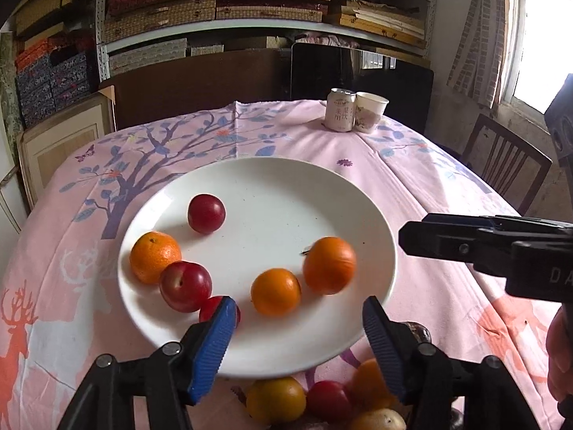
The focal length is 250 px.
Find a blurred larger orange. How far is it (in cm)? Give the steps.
Location: (329, 264)
Edges: (329, 236), (329, 295)
Size in pixels = 295 - 236 = 59 px
True size ~ 4.5 cm
Distance = focal length * true size / size in pixels = 250 * 4.5 / 59 = 19.1 cm
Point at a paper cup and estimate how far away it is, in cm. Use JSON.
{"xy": [370, 111], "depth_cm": 46.5}
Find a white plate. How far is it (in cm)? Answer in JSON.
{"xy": [286, 200], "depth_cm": 28.9}
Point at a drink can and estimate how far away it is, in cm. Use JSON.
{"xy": [339, 108], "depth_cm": 45.9}
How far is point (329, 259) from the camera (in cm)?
17.9
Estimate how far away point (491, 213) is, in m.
0.333
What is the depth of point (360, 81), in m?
1.092
